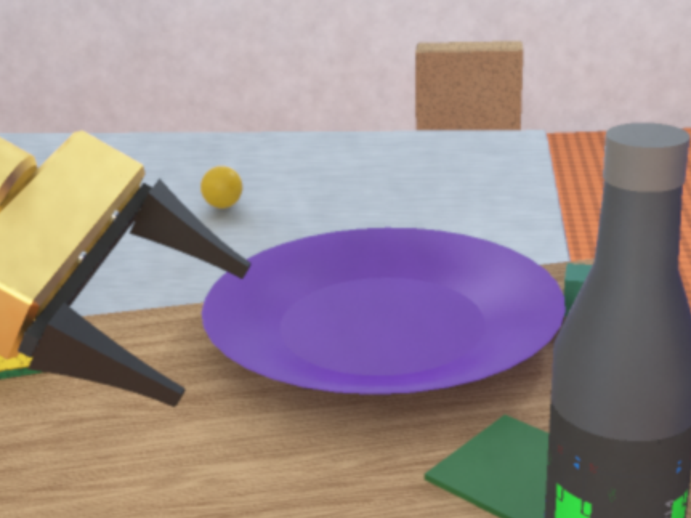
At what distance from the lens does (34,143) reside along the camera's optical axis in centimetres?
117.2

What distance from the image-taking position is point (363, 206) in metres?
0.953

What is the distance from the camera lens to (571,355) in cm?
40.9

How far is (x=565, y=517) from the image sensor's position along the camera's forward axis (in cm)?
43.6

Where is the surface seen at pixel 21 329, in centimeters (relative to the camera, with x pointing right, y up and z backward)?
(-12.1, -2.6, -37.8)

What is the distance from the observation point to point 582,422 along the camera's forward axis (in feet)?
1.349

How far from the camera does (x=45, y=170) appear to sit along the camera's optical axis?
427mm

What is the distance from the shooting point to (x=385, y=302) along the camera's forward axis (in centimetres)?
76.4

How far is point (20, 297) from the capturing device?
37.0 centimetres

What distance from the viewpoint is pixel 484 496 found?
0.551 metres
